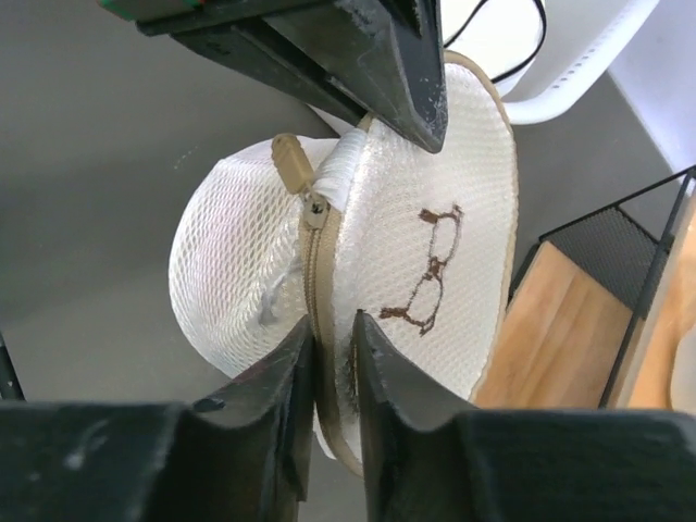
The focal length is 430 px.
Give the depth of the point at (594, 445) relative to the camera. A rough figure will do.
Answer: 3 cm
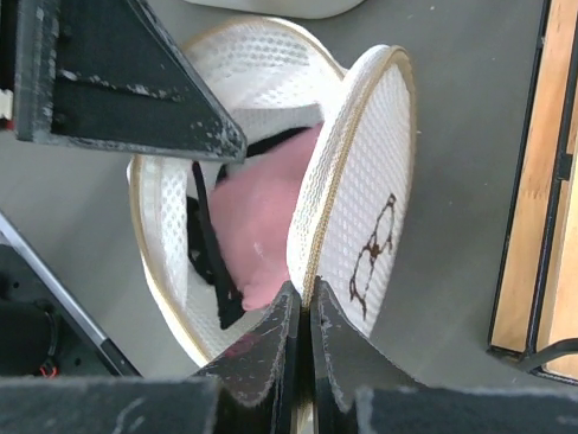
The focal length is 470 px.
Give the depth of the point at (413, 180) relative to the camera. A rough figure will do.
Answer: 34 cm
